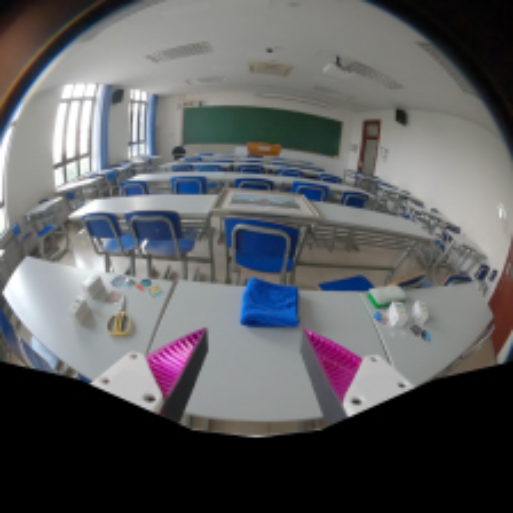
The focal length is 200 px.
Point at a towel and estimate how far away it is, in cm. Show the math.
Position in the image: (271, 303)
Opposite edges: (241, 302), (296, 302)
Size in the image = 296 - 241 = 55 px
Real size ≈ 14.9 cm
Distance = focal length * real size / size in the image = 200 * 14.9 / 55 = 54.2 cm
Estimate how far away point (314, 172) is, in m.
2.95
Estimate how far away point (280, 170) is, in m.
2.70
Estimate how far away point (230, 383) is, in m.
0.35
